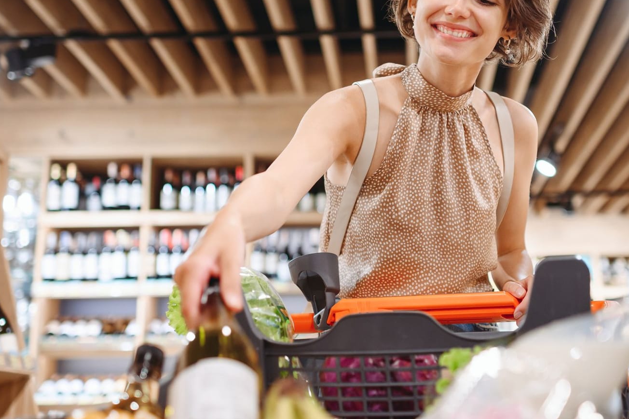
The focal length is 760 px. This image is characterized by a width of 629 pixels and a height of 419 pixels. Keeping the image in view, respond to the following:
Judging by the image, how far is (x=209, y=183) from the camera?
5758mm

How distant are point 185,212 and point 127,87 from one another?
3.85ft

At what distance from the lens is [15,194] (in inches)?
245

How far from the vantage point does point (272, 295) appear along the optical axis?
1138 millimetres

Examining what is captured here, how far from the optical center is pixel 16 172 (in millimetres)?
6281

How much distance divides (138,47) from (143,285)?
1.65m

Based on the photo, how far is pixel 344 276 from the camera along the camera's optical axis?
4.84 feet

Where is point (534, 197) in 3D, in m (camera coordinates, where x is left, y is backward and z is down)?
(-2.37, -8.15, -0.12)

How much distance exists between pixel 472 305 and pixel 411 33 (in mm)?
965

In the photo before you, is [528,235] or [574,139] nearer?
[574,139]

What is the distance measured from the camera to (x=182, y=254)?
550 centimetres

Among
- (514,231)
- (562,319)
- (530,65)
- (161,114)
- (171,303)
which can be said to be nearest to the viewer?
(562,319)

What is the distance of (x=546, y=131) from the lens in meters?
6.44

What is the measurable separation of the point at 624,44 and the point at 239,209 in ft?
15.5

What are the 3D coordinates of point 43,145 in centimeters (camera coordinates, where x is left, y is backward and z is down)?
(209, -596, -49)

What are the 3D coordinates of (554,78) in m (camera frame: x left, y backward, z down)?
(-1.65, -5.16, -0.90)

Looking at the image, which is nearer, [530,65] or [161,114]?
[530,65]

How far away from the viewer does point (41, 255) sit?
5566 mm

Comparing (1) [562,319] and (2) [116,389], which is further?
(2) [116,389]

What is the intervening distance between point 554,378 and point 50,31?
4866 millimetres

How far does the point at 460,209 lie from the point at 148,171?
14.7 ft

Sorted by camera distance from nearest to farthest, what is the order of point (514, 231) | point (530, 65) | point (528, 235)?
point (514, 231), point (530, 65), point (528, 235)

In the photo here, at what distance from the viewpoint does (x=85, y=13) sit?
4.54 metres
